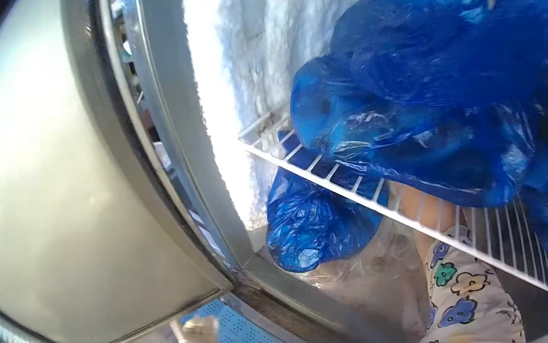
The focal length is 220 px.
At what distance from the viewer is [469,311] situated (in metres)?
0.11

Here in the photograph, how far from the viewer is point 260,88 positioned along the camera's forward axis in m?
0.28

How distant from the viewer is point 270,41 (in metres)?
0.26

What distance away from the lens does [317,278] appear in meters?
0.39

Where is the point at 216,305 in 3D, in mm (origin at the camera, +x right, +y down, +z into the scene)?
(-367, 804, 1112)

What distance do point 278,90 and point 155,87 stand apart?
0.19 metres

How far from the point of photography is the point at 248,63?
248mm

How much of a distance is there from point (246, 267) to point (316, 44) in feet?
1.59

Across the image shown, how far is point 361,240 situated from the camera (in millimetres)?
370

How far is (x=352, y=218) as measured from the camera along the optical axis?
364 millimetres

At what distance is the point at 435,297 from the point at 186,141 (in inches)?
13.76

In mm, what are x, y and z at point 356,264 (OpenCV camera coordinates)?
(153, 174, 358)

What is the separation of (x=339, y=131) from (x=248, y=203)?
221 mm

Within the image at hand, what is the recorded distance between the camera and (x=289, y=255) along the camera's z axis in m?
0.36

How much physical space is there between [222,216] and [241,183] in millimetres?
62

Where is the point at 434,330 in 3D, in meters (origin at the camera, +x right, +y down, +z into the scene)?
(0.174, 0.174, 0.140)

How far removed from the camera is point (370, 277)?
0.37 metres
